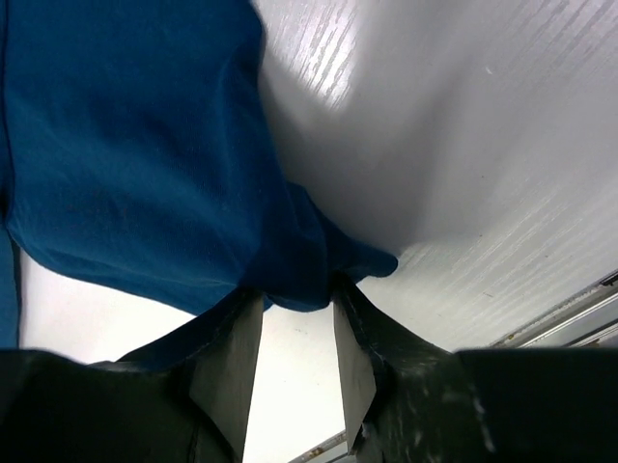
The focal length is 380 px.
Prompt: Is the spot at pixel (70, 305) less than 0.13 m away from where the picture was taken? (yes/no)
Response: No

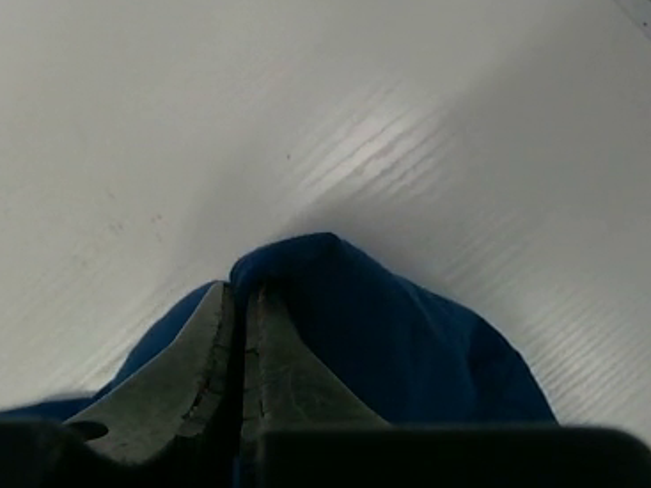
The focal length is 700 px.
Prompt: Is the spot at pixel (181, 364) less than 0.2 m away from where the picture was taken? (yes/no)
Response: Yes

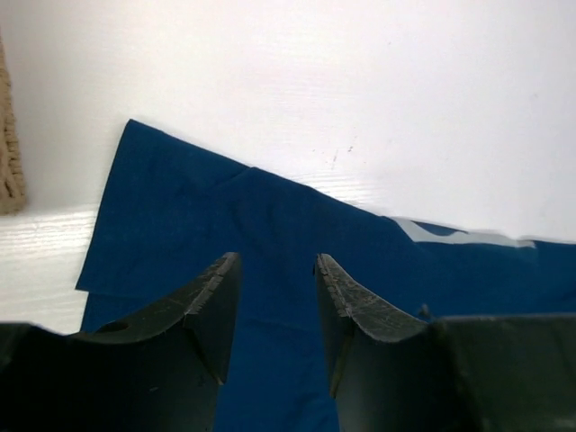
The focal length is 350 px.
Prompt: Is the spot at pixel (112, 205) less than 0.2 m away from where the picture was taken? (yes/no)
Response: No

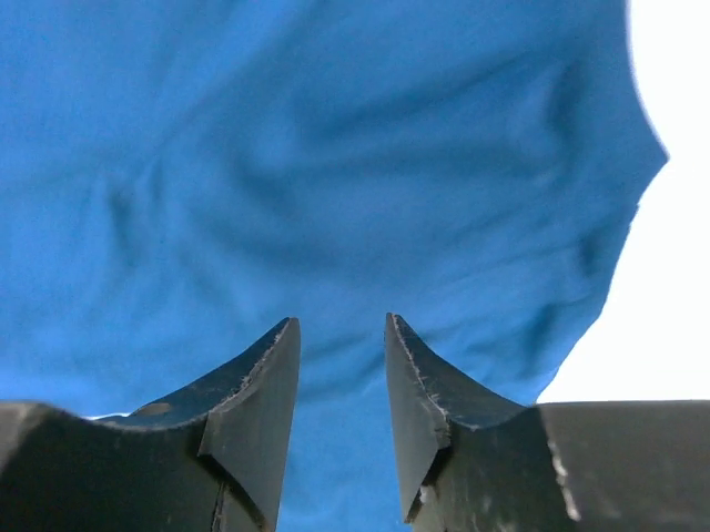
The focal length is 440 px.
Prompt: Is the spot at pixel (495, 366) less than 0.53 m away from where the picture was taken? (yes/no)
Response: Yes

